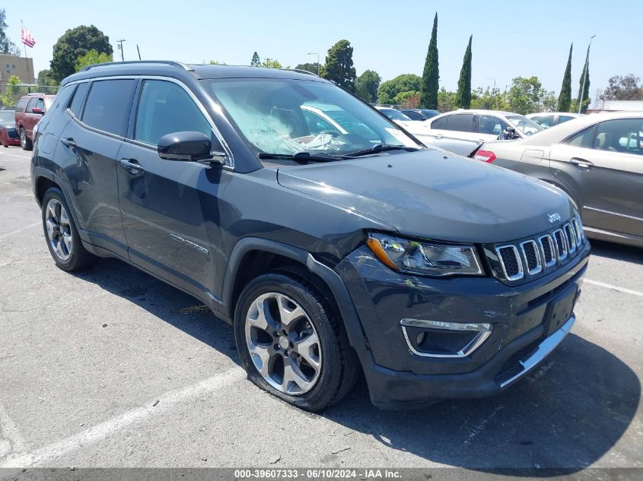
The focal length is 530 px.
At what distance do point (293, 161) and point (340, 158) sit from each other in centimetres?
31

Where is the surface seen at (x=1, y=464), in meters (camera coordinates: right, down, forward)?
(-1.53, 1.07, 2.55)

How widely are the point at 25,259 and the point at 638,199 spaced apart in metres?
6.49

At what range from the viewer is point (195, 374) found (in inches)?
132

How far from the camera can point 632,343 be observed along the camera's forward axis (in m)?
3.87

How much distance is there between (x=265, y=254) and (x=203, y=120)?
984 mm

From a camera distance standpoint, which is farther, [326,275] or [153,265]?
[153,265]

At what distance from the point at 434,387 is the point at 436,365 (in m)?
0.11

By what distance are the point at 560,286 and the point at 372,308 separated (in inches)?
43.1

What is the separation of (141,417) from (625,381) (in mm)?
2919

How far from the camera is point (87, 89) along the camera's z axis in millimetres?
4609

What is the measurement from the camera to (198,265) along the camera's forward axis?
3352 millimetres

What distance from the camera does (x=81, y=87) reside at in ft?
15.5

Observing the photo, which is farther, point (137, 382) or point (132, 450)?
point (137, 382)

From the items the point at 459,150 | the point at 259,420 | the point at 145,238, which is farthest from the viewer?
the point at 459,150

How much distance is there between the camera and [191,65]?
3.71 meters

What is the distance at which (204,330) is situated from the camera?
398 centimetres

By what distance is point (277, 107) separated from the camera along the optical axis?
3.55m

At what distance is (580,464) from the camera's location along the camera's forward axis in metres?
2.58

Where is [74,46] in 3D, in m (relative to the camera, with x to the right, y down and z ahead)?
(-35.08, -27.53, 75.75)

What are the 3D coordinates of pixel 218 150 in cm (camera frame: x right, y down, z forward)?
(-62, -54, 321)

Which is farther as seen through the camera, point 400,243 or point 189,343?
point 189,343

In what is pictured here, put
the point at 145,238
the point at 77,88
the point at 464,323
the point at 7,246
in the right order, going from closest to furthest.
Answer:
the point at 464,323
the point at 145,238
the point at 77,88
the point at 7,246
